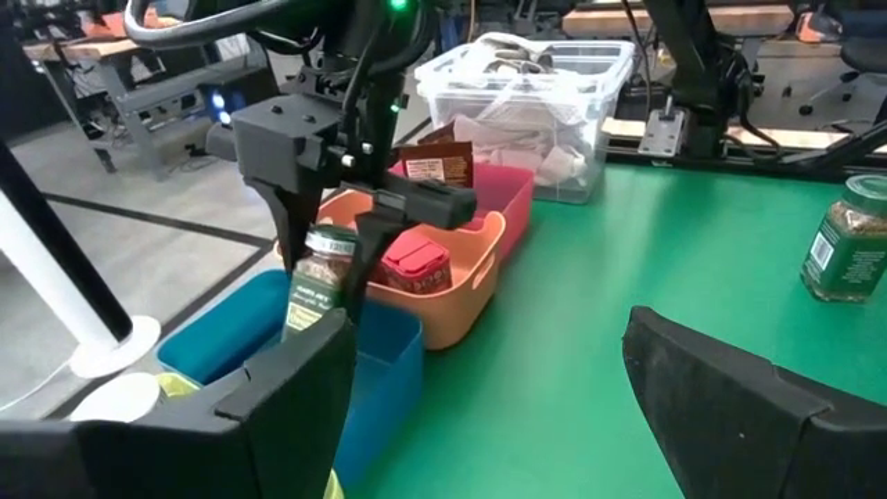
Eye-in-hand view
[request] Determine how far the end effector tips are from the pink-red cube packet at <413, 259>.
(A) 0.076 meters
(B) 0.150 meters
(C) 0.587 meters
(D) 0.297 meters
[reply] D
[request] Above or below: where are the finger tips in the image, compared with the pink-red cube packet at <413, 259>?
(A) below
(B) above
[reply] A
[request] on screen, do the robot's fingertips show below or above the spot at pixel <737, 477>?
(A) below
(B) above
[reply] B
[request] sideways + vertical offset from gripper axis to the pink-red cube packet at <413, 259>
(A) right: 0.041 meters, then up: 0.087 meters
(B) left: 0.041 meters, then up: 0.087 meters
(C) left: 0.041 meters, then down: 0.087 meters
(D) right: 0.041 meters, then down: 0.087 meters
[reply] C
